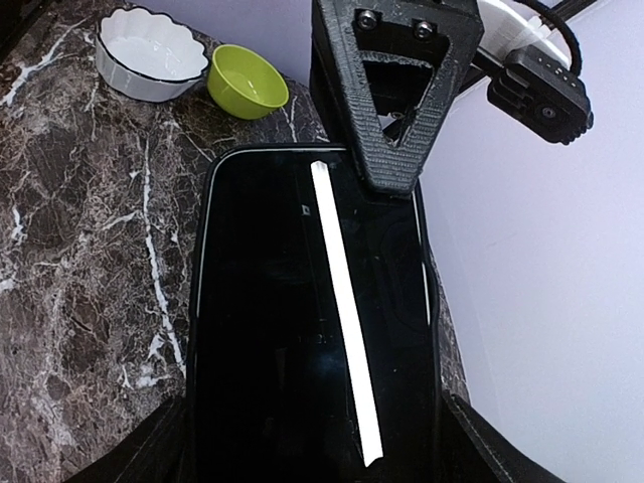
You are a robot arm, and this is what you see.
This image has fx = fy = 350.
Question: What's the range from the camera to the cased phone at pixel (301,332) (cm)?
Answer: 9.3 centimeters

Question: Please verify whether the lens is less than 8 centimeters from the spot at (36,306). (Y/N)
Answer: N

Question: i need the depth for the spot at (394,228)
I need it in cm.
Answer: 10.4 centimeters

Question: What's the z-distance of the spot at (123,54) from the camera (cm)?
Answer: 31.2 centimeters

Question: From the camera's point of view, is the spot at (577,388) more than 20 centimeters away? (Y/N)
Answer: Y

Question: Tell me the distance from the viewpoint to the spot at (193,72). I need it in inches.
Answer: 13.7 inches

